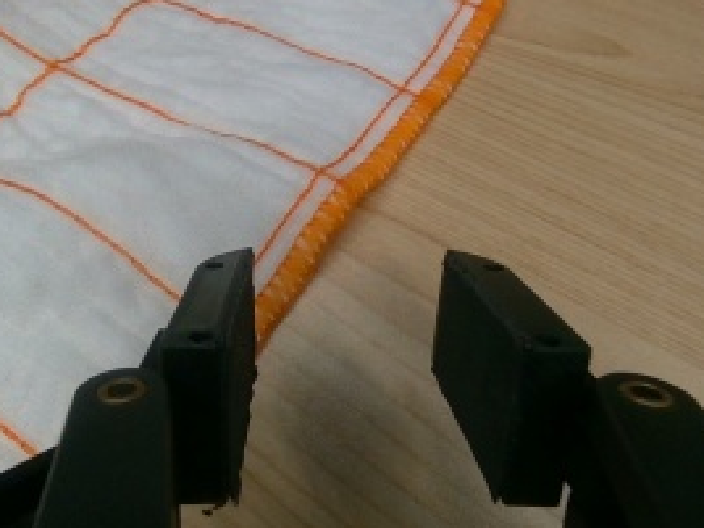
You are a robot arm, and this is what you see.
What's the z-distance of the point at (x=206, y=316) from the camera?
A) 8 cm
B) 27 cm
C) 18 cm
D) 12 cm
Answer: A
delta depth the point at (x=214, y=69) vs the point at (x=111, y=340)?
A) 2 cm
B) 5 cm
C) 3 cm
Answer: B
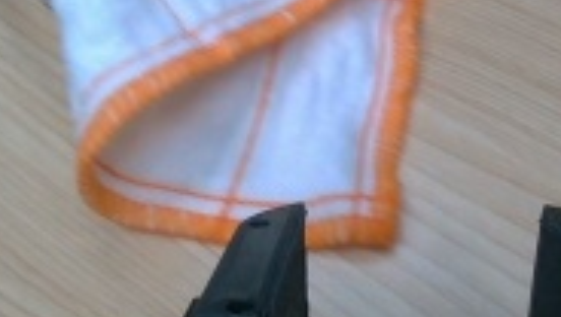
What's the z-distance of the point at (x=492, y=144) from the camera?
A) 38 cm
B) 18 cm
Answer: B
